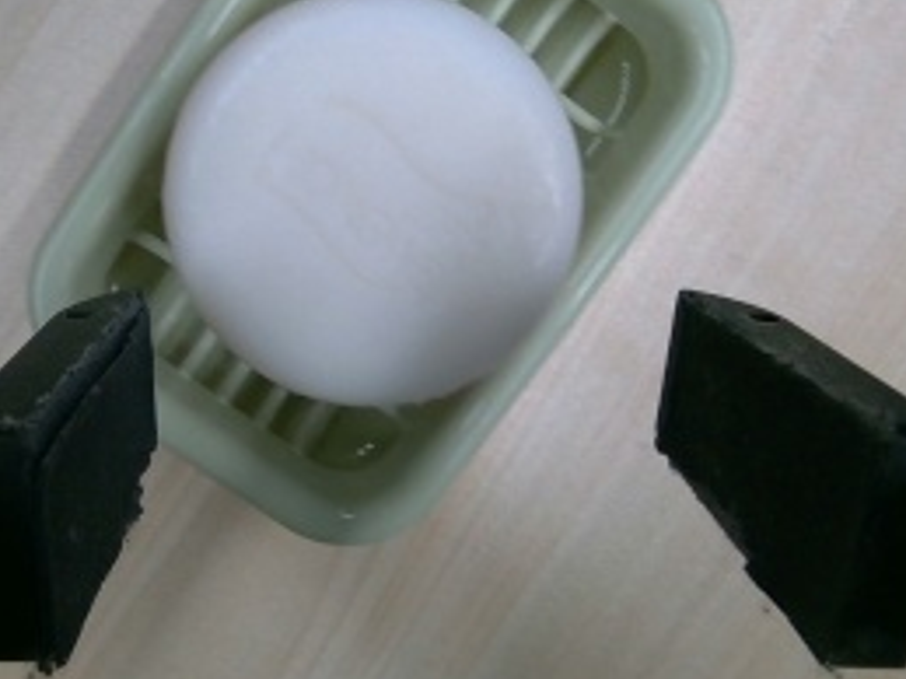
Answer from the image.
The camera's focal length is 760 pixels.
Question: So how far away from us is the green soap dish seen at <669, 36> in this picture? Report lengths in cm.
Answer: 13.4 cm

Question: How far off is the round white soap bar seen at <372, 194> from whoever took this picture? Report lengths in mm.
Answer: 114 mm

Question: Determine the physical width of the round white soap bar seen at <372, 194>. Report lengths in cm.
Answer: 6.3 cm

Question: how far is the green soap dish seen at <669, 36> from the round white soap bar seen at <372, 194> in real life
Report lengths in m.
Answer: 0.064 m

